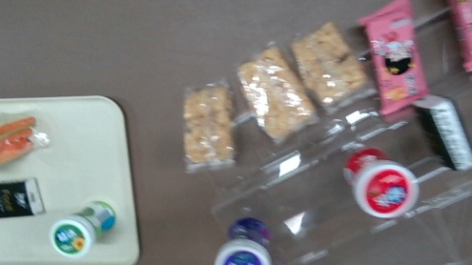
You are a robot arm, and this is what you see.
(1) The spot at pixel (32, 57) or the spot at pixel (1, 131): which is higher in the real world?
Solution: the spot at pixel (1, 131)
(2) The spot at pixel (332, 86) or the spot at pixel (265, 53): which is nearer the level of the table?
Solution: the spot at pixel (265, 53)
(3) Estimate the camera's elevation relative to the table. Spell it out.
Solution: twenty inches
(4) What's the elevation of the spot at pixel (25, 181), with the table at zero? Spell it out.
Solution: one inch
